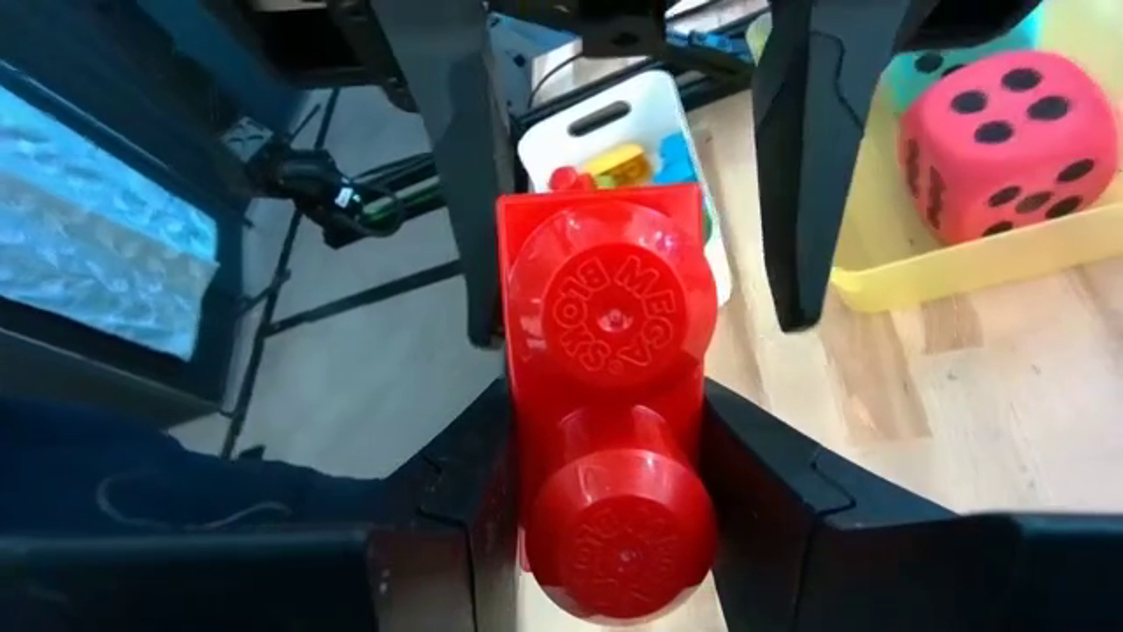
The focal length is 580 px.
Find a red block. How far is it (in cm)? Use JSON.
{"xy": [609, 292], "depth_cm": 6.9}
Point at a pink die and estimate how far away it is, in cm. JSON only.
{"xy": [1008, 157], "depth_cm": 29.2}
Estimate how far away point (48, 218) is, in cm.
182.6
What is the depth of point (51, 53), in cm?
214.3
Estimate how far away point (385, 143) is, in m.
2.53
